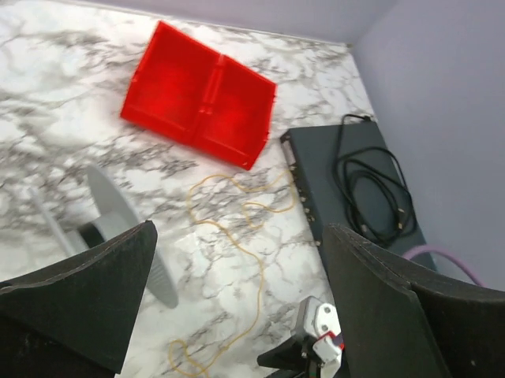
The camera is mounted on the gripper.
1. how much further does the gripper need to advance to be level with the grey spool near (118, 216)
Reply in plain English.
122 mm forward.
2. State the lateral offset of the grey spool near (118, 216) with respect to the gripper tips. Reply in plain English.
Something like 148 mm left.
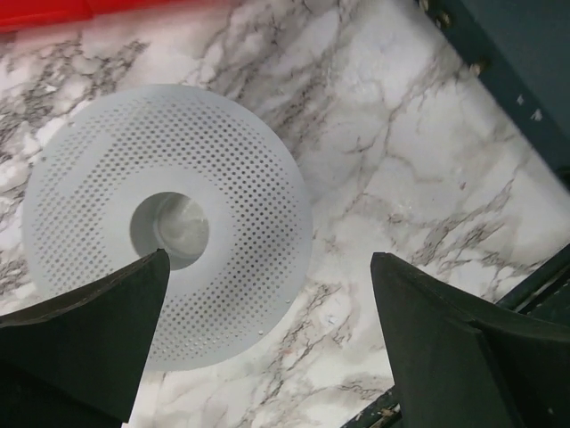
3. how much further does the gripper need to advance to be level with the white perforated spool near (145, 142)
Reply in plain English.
109 mm forward.
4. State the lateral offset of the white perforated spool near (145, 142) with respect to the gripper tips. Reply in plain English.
Something like 90 mm left.
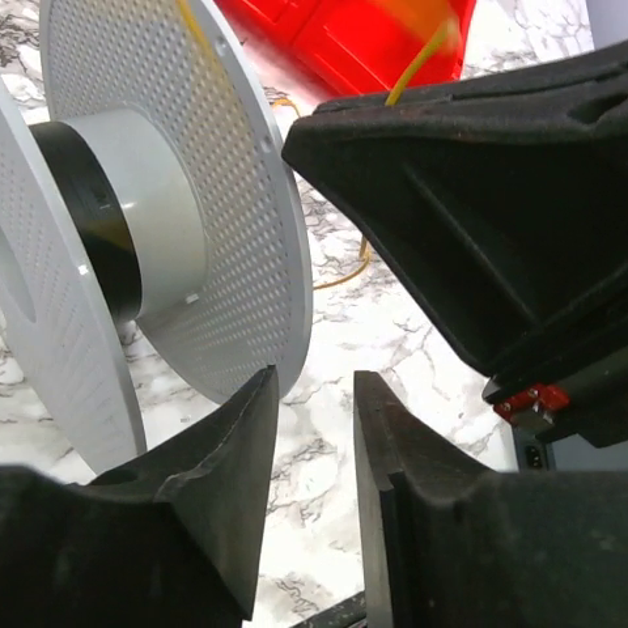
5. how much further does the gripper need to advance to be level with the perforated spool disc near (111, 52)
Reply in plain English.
117 mm forward.
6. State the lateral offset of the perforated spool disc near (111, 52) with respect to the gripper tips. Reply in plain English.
Something like 79 mm left.
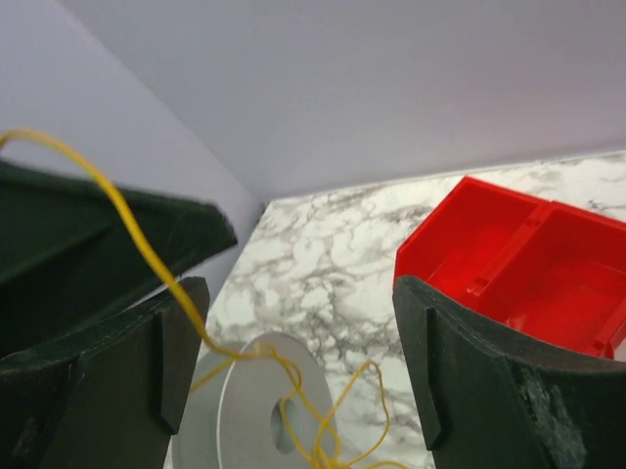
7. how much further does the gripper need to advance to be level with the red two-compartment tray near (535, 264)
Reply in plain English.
172 mm forward.
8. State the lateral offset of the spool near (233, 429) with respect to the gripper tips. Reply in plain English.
Something like 68 mm left.
